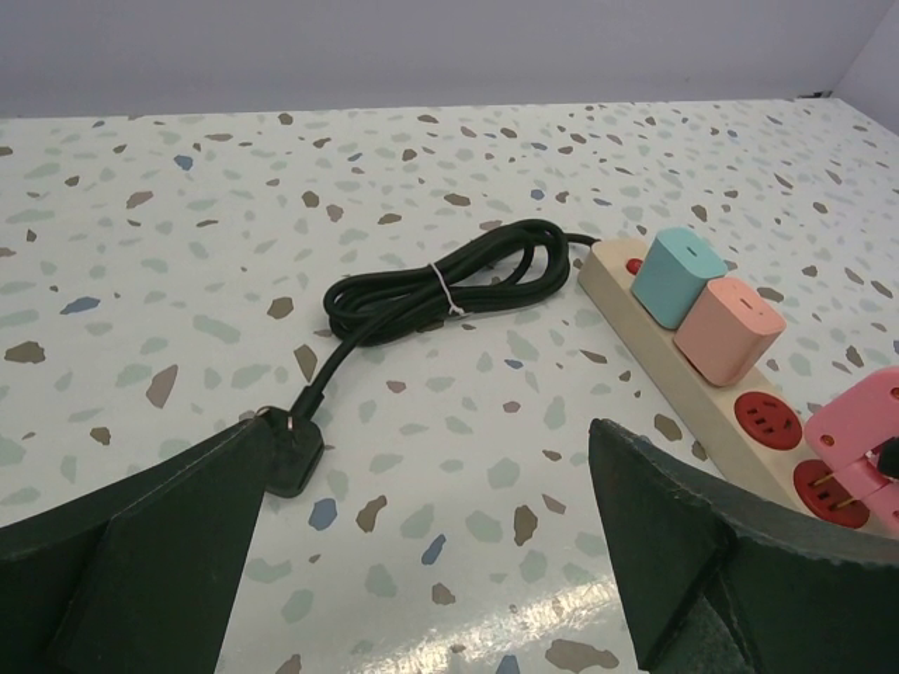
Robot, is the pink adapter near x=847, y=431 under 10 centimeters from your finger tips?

nope

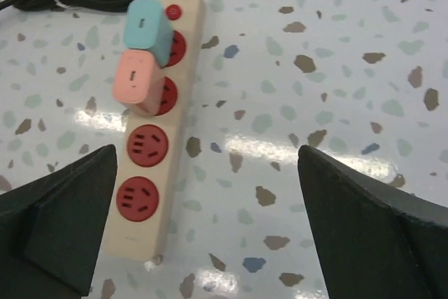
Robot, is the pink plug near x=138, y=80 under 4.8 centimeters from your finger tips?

nope

